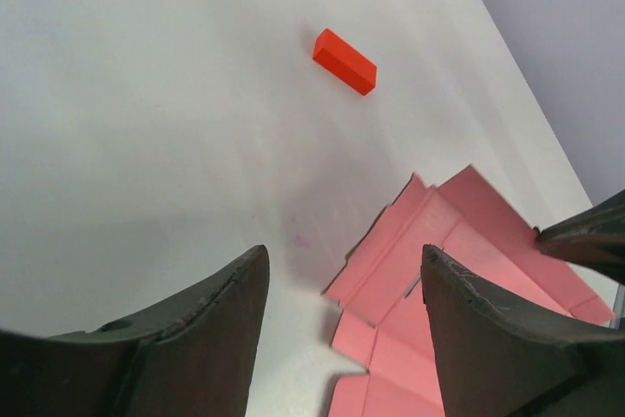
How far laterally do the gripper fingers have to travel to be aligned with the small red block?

My estimate is 0.4 cm to the left.

